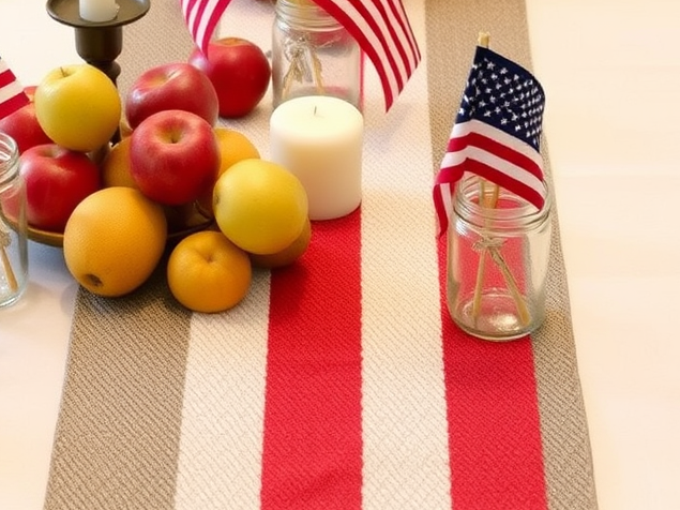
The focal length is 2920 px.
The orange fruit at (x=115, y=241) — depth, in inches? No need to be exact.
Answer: approximately 63 in
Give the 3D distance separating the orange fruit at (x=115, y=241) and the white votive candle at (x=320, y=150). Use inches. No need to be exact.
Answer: approximately 6 in
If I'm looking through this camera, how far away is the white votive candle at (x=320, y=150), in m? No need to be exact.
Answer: approximately 1.68 m
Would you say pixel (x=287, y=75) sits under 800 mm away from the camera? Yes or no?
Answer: no
